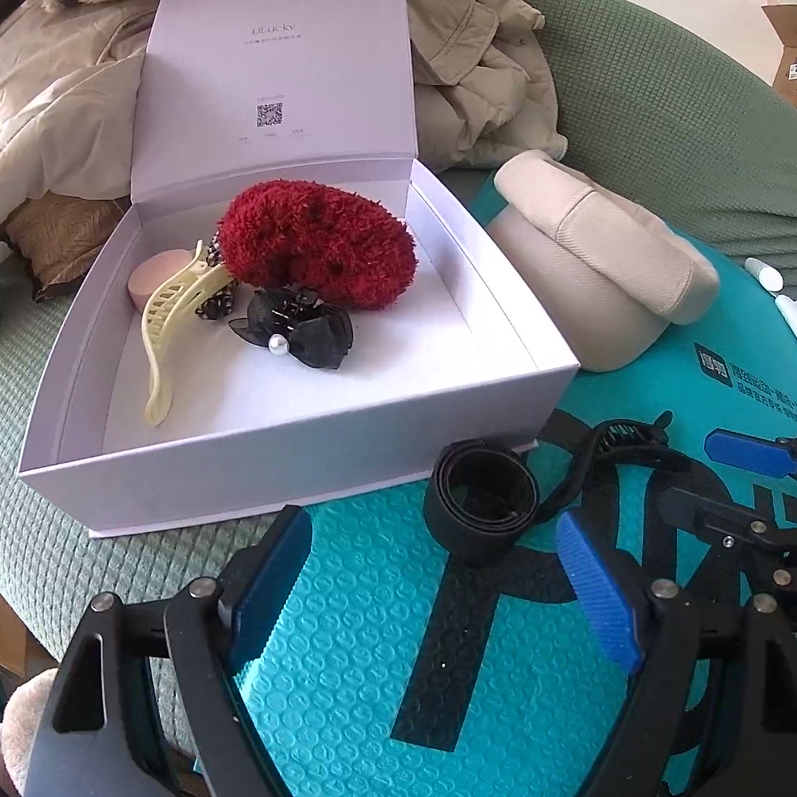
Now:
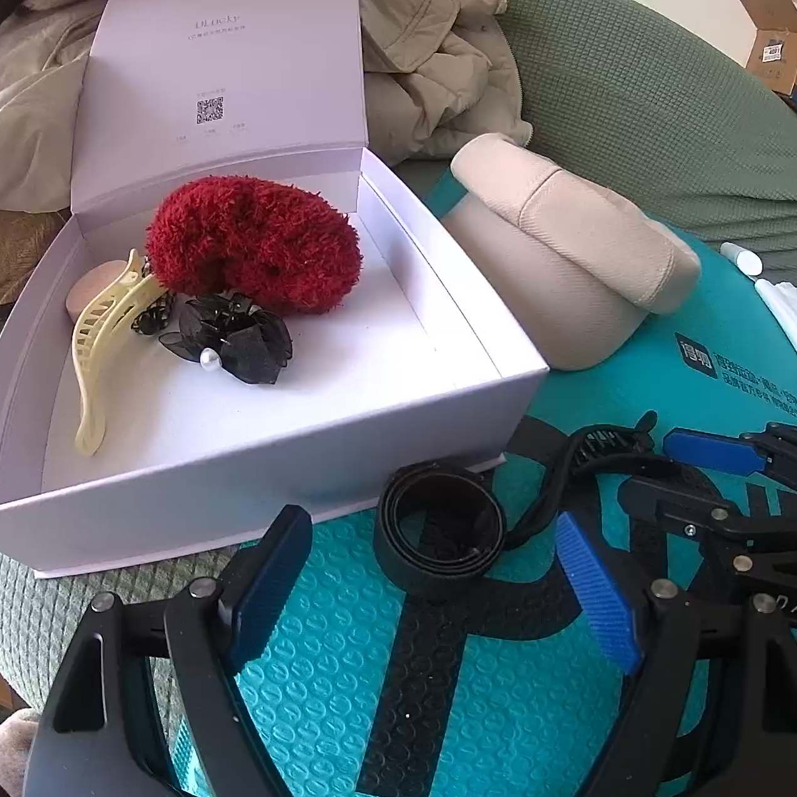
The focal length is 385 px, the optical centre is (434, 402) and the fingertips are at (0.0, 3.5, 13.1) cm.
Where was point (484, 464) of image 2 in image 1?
[521, 447]
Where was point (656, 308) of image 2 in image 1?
[676, 319]
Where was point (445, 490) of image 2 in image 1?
[488, 466]
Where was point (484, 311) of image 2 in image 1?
[524, 313]
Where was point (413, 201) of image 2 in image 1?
[460, 211]
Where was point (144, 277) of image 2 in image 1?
[212, 266]
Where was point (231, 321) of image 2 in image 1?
[299, 311]
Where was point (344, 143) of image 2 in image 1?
[396, 153]
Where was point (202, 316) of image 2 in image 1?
[272, 306]
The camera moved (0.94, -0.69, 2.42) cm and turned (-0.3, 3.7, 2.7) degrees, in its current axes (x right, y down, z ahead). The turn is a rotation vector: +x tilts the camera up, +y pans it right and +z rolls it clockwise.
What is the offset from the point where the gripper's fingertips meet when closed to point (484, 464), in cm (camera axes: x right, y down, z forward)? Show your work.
Match in image 1: (521, 447)
Lens distortion: small
Without the rotation = (521, 447) rotated by (0.3, -3.7, -2.7) degrees = (497, 441)
Parallax in y = 441 - 464 = -23 px
Pixels from centre = 441 - 402 = 39 px
Depth = (focal length * move down - pixels from centre * move ahead) / parallax = (385 * (-0.69) - 39 * 2.42) / (-23) = (-265.65 - 94.38) / (-23) = -360.03 / (-23) = 15.7 cm
Right of the camera = (x - centre x) * depth / focal length = (484 - 434) * 15.7 / 385 = 2.0 cm
Down from the camera = (y - centre y) * depth / focal length = (464 - 402) * 15.7 / 385 = 2.5 cm
Offset = (right, down, depth) - fingertips = (2.0, 2.5, 15.7) - (0.0, 3.5, 13.1) = (2.0, -1.0, 2.6) cm
Would closing now pinch that exact spot? no
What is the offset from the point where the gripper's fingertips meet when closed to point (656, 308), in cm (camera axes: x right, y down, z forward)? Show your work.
Match in image 1: (676, 319)
Lens distortion: too large to triangulate
Depth by eye ~ 20.1 cm
Right of the camera ~ 13.5 cm
Down from the camera ~ -5.7 cm
Offset = (right, down, depth) - fingertips = (13.5, -5.7, 20.1) - (0.0, 3.5, 13.1) = (13.5, -9.2, 7.0) cm
Would closing now pinch that exact spot? no
